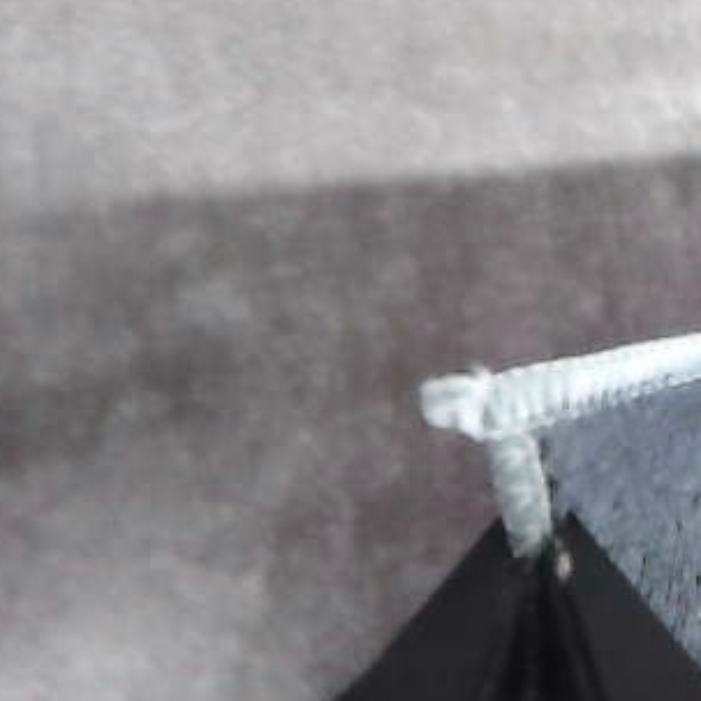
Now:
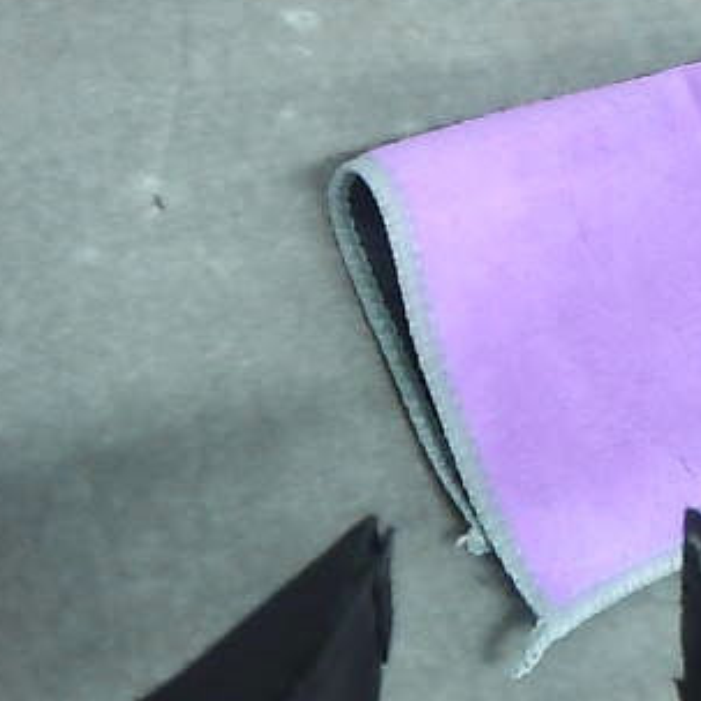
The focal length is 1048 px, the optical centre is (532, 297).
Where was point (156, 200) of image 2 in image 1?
out of view
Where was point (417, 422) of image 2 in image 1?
out of view
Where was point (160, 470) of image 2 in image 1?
out of view
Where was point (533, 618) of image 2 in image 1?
out of view
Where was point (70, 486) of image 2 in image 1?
out of view
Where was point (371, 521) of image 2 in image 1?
on the gripper
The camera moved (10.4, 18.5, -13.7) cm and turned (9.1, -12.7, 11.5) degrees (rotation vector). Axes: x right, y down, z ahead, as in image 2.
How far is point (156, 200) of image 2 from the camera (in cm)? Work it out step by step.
Same point in image 1: out of view, so can't triangulate
Depth by eye ≈ 26.4 cm
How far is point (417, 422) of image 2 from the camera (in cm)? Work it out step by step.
Same point in image 1: out of view, so can't triangulate
Depth by eye ≈ 26.6 cm
